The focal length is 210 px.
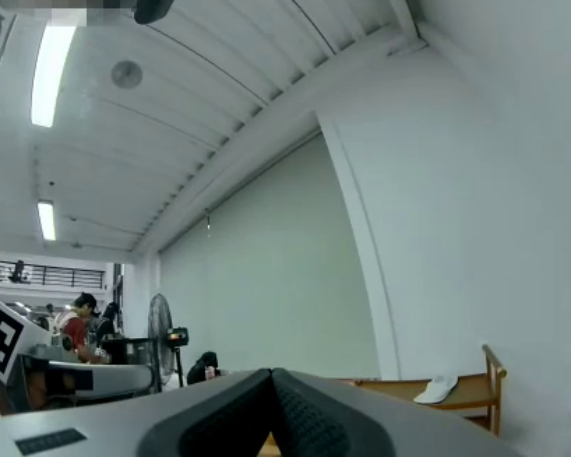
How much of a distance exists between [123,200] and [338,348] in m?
3.112

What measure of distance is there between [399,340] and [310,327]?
0.659 metres

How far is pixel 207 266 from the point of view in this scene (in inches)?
93.76

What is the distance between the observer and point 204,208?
2609 mm

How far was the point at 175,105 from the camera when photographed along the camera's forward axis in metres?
1.603

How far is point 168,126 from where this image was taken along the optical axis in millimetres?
1768

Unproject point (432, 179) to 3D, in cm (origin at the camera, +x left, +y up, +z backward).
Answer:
(-75.3, 27.6, -99.2)

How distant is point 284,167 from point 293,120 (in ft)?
1.343

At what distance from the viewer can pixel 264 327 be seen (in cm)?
165.1

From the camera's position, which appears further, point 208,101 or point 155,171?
point 155,171

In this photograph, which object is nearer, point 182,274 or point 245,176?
point 245,176

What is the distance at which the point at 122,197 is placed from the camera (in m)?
2.425

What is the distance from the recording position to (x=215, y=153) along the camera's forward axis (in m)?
2.225

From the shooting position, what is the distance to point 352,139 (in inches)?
52.74

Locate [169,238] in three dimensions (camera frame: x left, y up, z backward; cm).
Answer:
(186.1, -10.9, -313.2)

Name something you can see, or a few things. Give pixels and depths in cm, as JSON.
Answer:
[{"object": "white shoe", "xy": [437, 390], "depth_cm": 55.2}]

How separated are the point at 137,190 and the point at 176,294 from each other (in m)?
1.557

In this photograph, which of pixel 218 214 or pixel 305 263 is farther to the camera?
pixel 218 214
